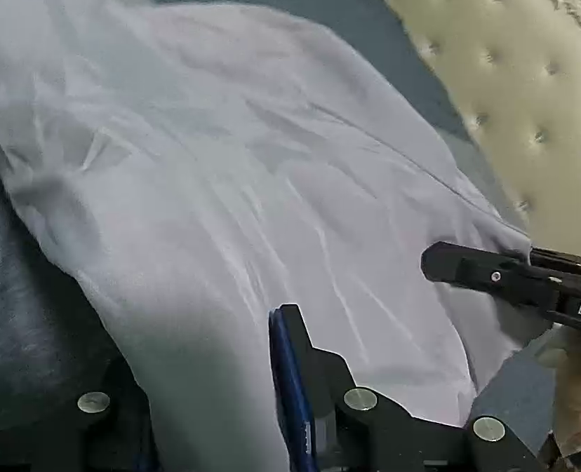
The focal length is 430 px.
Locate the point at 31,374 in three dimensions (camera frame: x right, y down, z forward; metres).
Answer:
(-0.128, 0.074, 0.185)

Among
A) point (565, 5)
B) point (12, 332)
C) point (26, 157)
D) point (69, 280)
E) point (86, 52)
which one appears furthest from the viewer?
point (565, 5)

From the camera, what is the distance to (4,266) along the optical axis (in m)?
0.194

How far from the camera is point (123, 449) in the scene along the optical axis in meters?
0.066

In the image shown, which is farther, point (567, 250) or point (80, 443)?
point (567, 250)

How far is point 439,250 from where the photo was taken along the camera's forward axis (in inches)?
8.42

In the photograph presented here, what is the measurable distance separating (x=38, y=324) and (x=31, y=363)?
0.073 ft

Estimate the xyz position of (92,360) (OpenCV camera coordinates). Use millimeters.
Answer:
(-106, 70, 214)

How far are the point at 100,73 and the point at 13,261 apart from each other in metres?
0.116

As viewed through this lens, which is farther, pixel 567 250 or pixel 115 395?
pixel 567 250

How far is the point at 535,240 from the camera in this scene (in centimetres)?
77.9

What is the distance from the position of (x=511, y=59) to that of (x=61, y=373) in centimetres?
92.1

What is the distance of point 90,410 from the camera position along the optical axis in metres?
0.070

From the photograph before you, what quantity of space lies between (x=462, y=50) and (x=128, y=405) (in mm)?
962

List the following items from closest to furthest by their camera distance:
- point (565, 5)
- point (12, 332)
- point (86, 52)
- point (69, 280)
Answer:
point (86, 52)
point (12, 332)
point (69, 280)
point (565, 5)

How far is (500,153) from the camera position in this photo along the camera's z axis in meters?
0.812

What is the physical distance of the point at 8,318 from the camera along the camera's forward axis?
0.186m

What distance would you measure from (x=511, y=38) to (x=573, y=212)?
37.2 cm

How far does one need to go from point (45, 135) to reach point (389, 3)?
100.6 cm

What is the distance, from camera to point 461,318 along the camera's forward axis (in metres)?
0.210

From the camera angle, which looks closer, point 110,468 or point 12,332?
point 110,468

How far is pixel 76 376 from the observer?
0.203 m

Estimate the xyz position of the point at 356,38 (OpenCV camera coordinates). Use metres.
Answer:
(0.128, -0.351, 0.724)
